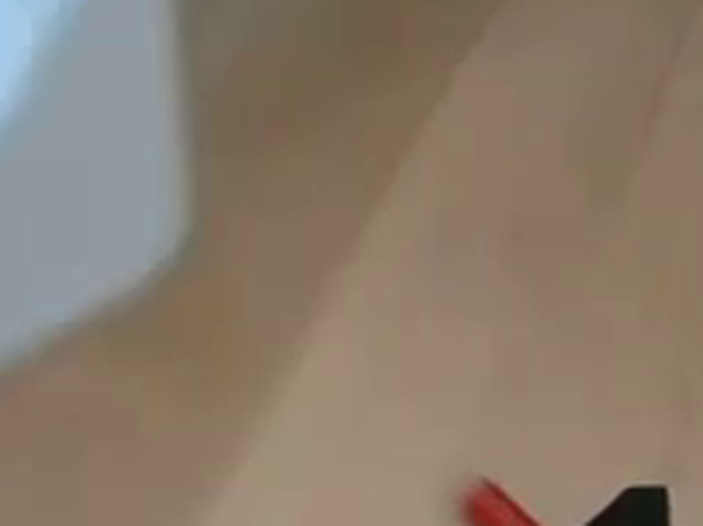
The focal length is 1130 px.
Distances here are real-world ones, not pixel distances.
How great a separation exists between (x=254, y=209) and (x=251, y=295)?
0.022 m

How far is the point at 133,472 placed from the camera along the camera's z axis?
21.2 centimetres

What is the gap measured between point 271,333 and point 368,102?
0.065 meters

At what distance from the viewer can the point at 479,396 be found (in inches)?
8.53

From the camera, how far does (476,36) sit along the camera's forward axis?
0.275 metres

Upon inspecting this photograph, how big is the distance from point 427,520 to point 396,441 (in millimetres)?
17

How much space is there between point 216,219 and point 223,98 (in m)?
0.034

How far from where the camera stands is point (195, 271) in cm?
23.8

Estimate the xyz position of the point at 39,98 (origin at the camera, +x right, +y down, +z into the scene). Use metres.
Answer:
(-0.044, -0.024, 0.186)

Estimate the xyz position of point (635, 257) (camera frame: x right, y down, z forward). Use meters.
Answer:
(0.060, -0.001, 0.234)

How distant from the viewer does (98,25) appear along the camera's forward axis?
0.604ft

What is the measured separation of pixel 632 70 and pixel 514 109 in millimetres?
32

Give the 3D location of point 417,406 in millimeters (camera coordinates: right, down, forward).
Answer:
(13, 27, 216)

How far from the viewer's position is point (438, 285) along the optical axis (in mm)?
232

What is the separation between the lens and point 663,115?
258 millimetres

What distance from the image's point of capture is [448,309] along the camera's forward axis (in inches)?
9.00

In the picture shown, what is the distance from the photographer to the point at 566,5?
0.923ft

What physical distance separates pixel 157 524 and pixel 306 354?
0.041 m
